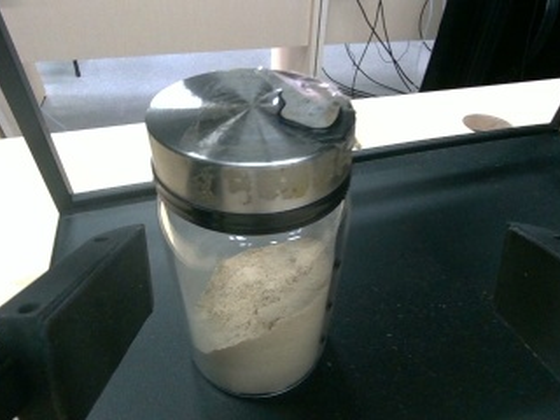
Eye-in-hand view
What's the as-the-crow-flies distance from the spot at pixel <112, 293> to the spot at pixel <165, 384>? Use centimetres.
About 10.1 centimetres.
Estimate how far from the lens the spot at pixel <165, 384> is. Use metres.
About 0.159 metres.
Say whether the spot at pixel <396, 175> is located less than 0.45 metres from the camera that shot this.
Yes.
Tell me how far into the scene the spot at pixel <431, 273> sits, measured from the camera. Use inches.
About 8.2 inches.
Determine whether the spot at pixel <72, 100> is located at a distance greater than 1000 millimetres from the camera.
Yes.
